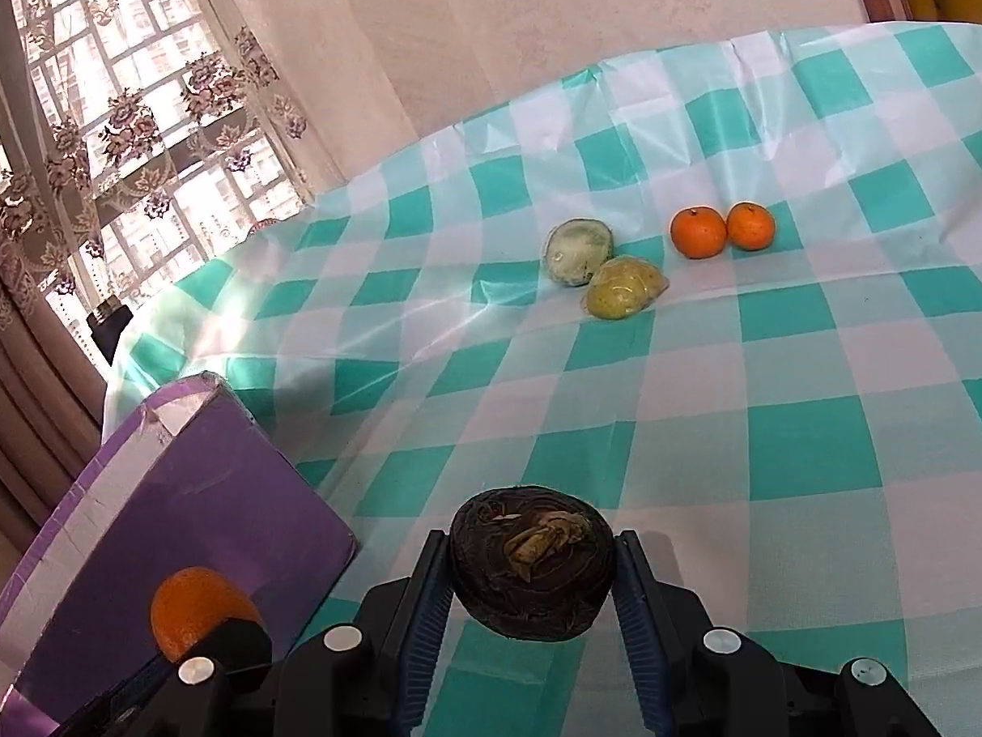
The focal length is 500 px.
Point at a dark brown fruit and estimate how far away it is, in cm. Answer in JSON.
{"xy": [533, 575], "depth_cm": 10.7}
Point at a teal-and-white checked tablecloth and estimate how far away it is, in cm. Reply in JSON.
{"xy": [894, 405], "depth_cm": 18.5}
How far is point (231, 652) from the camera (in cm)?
10.6
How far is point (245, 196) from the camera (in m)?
1.05
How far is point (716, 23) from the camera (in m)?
0.57
